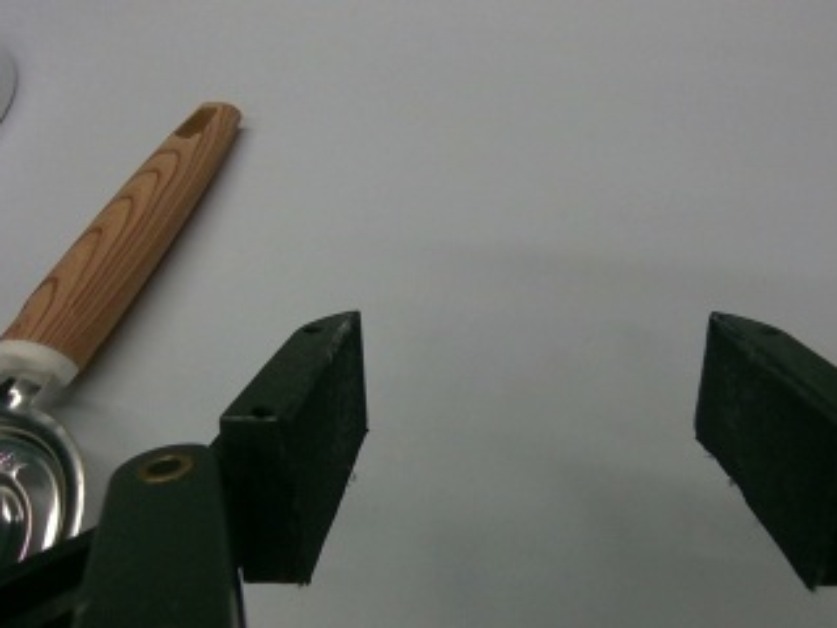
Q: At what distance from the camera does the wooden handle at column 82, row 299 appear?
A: From the viewpoint of this photo, the wooden handle at column 82, row 299 is 0.148 m away.
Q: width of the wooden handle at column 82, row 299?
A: To grasp the wooden handle at column 82, row 299, the gripper must open about 0.020 m.
